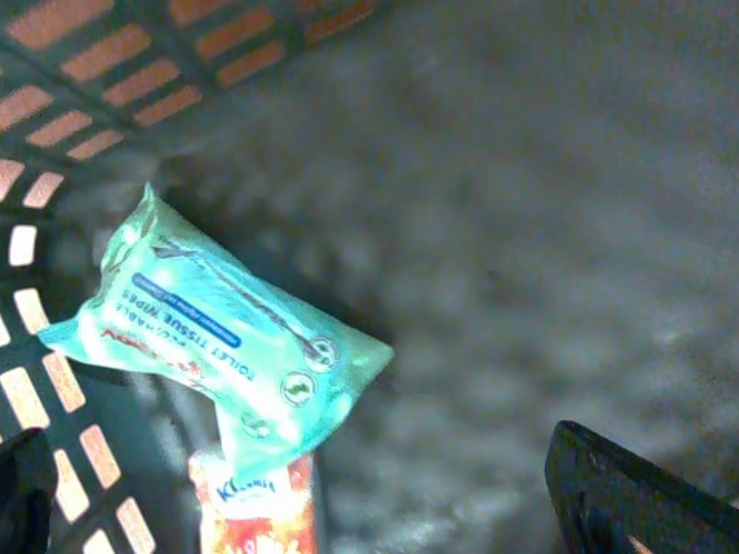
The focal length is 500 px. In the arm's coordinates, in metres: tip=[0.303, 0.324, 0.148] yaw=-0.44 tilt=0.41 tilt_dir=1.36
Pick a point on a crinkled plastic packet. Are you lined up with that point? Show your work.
Crinkled plastic packet: pixel (185, 320)
Going straight down, the gripper lands at: (326, 354)
Gap right in the picture ~ -0.052 m
Gap up in the picture ~ 0.013 m
Picture right, in the arm's axes = (cos(yaw), sin(yaw)) = (cos(-0.44), sin(-0.44)) = (0.905, -0.426)
Picture up, in the arm's axes = (-sin(yaw), cos(yaw)) = (0.426, 0.905)
Move = gap right * picture right + gap up * picture up = -0.052 * (0.905, -0.426) + 0.013 * (0.426, 0.905) = (-0.042, 0.034) m
Target = tip + move = (0.303, 0.324) + (-0.042, 0.034) = (0.261, 0.358) m
Length of the move = sqrt((-0.042)**2 + 0.034**2) = 0.054 m
Lined up (within 0.02 m)? 0.054 >= 0.02, so no
